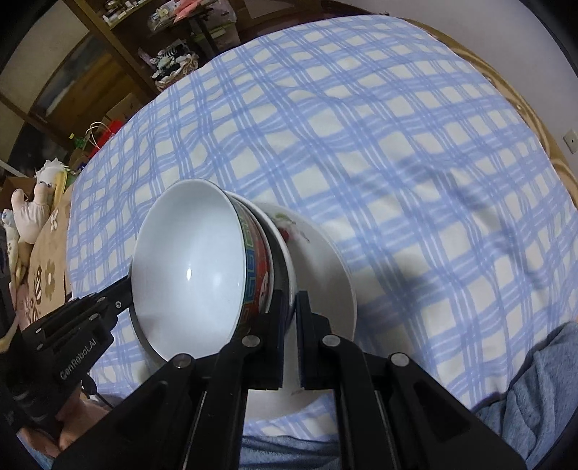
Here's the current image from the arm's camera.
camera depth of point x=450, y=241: 16.0 centimetres
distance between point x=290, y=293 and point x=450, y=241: 15.0 centimetres
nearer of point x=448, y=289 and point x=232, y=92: point x=448, y=289
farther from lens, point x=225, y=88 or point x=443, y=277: point x=225, y=88
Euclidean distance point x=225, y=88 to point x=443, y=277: 36.9 centimetres
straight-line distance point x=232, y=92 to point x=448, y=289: 35.4 centimetres
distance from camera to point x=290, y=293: 12.2 centimetres
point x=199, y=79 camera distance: 30.6 centimetres
